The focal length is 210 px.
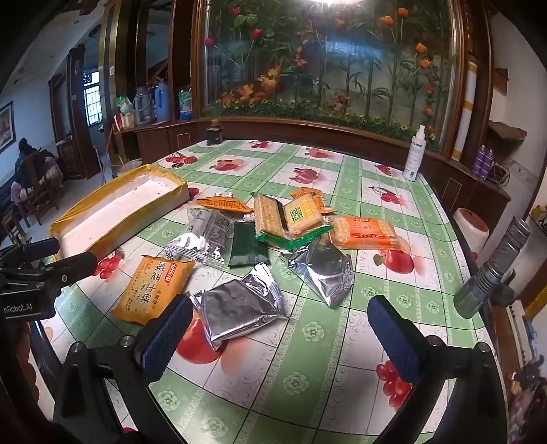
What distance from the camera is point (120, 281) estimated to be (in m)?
0.220

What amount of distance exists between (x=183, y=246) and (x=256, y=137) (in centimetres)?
125.2

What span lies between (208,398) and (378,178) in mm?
569

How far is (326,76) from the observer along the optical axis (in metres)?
1.011

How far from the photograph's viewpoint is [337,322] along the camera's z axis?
0.662 feet

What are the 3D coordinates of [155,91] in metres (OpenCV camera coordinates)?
(-1.023, -1.192, 1.203)

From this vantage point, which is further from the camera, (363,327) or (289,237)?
(289,237)

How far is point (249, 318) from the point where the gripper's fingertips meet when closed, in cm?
6.7

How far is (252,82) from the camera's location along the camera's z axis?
3.672 feet

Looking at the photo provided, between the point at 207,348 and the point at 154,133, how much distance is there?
5.691 ft

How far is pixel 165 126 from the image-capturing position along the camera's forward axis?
1.275 m

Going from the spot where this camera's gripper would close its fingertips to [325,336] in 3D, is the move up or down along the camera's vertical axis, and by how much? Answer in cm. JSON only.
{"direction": "down", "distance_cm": 6.4}

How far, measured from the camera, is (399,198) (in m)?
0.428

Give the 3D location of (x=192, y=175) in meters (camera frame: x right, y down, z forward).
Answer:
(-0.207, -0.144, 0.464)

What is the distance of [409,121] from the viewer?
1.008 metres

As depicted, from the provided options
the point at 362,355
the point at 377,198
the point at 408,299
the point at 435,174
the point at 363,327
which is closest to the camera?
the point at 362,355

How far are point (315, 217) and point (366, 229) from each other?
89 mm

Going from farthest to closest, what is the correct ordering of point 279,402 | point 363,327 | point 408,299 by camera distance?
1. point 408,299
2. point 363,327
3. point 279,402

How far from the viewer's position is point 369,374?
15.5cm

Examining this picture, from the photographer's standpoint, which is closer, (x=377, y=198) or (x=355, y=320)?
(x=355, y=320)

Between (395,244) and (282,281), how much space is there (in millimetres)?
181

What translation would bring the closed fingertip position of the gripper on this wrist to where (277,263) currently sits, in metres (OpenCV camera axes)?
(-0.004, -0.001, 0.135)

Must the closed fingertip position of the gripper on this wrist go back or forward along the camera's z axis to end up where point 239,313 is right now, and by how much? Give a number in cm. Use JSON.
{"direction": "forward", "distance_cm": 5.2}

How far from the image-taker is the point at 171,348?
76mm

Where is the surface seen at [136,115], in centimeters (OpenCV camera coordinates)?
(-121.9, -102.6, 126.8)

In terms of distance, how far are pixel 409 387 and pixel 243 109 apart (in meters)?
1.551

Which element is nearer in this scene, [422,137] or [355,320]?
[355,320]
